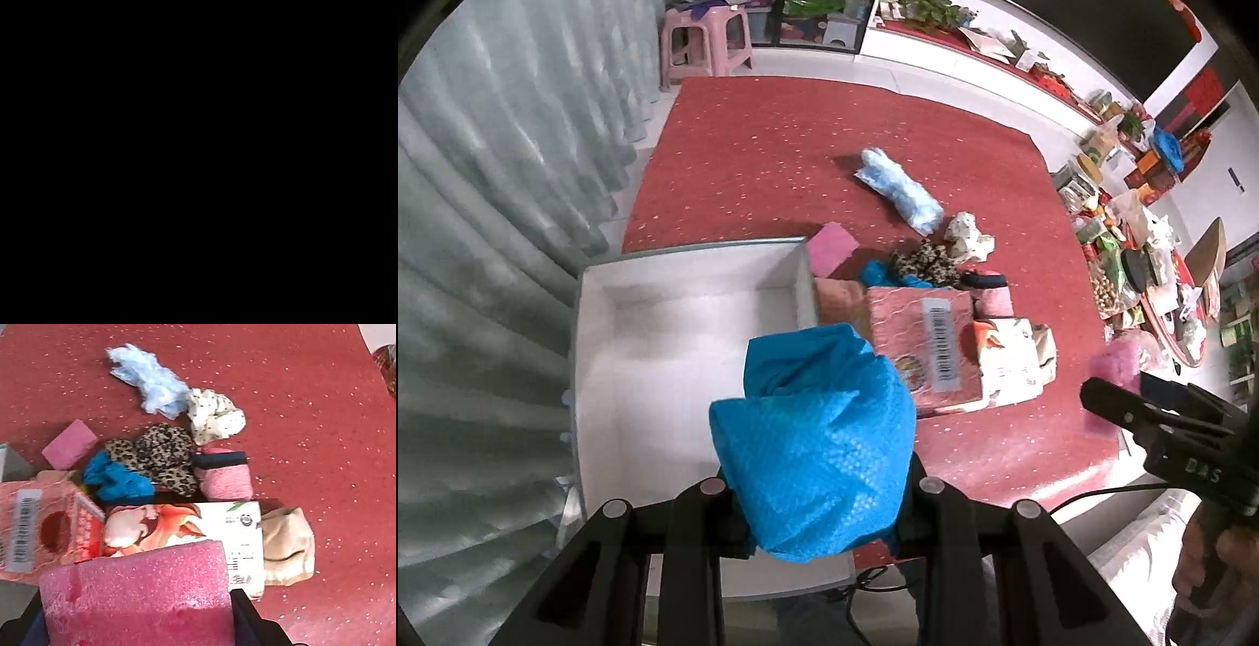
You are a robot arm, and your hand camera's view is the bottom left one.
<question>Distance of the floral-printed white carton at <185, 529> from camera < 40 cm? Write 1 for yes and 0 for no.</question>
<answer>1</answer>
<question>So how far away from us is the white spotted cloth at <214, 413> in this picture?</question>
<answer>34.6 cm</answer>
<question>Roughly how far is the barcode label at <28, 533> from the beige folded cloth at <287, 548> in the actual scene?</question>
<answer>22.9 cm</answer>
